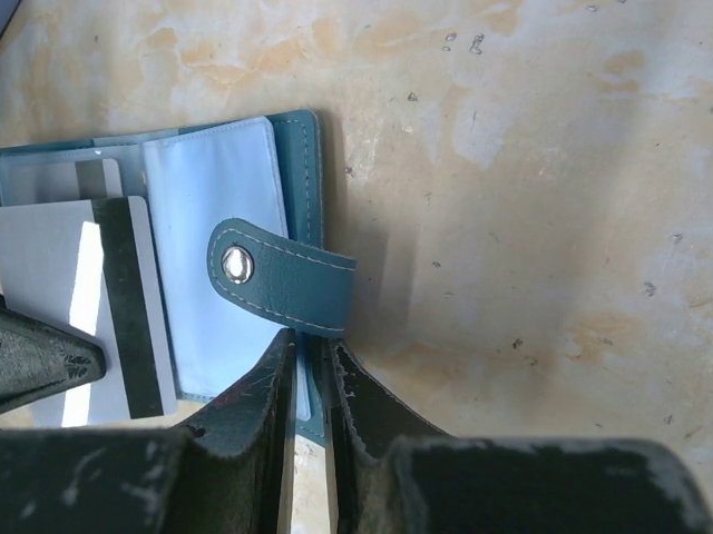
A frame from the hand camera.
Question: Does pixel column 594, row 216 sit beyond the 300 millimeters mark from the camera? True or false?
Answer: False.

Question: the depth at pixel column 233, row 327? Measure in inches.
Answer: 6.4 inches.

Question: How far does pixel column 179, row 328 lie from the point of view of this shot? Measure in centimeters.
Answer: 17.4 centimeters.

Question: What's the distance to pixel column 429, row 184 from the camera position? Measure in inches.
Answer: 5.0 inches.

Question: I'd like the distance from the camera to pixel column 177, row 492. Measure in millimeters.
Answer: 36 millimeters.

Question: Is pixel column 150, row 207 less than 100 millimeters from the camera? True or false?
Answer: False.

